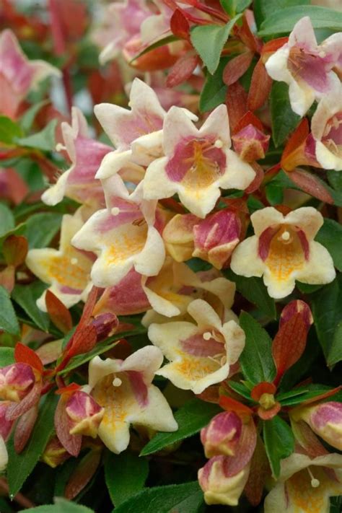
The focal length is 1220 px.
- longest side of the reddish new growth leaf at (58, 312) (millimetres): 12
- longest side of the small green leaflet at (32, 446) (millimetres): 26
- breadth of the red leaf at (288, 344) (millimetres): 7
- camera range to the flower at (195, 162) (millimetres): 303
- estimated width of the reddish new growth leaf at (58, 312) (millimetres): 5
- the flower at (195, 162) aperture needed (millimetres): 26
